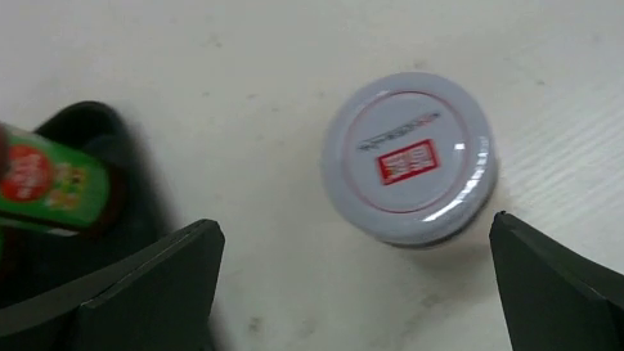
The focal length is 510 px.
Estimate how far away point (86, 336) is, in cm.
8.1
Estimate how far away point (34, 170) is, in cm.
26.1
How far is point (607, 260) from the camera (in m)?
0.232
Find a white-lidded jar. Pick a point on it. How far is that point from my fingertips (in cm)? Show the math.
Where the fingertips would meet: at (354, 229), depth: about 14.9 cm
White-lidded jar: at (408, 162), depth: about 17.4 cm
Forward = object depth - fingertip depth = 17.4 - 14.9 = 2.5 cm
Right of the fingertips: about 1.8 cm
Down from the fingertips: about -2.0 cm
Total distance = sqrt(forward^2 + right^2 + down^2) = sqrt(2.5^2 + 1.8^2 + (-2.0)^2) = 3.7 cm
